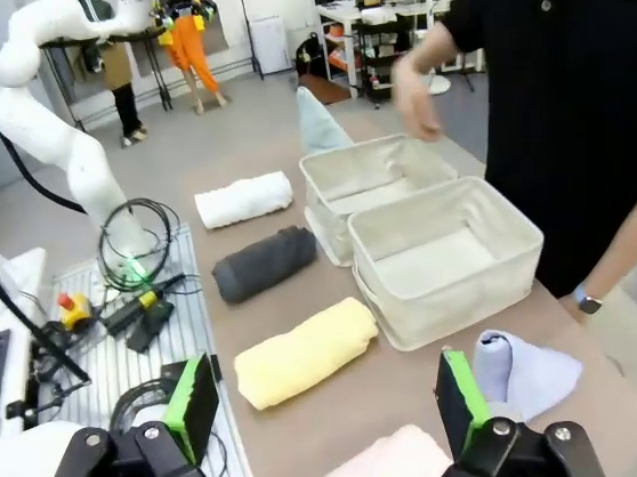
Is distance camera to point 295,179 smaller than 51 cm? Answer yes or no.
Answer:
No
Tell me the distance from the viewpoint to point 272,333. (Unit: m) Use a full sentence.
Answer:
Along the camera's viewing axis, point 272,333 is 0.722 m out.
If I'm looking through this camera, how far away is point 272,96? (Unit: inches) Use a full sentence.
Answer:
The distance between the lens and point 272,96 is 146.5 in.
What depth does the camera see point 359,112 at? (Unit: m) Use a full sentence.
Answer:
The distance between the lens and point 359,112 is 3.224 m.
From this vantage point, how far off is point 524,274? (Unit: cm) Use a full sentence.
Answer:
From where the picture was taken, point 524,274 is about 63.2 cm away.
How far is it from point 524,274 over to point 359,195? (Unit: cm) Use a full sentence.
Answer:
Between point 524,274 and point 359,195, the distance is 44.6 cm.
